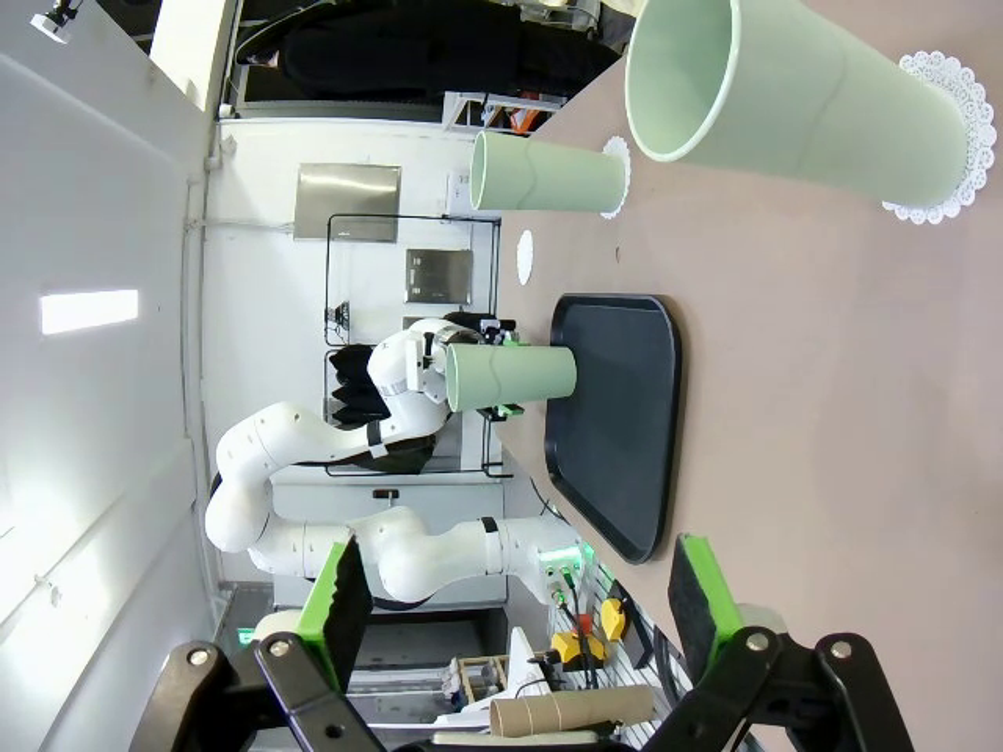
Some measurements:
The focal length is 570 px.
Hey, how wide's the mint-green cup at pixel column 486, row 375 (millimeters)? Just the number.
71
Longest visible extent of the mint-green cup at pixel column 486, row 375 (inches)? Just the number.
6.5
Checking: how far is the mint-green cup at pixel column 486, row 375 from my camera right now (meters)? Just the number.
0.688
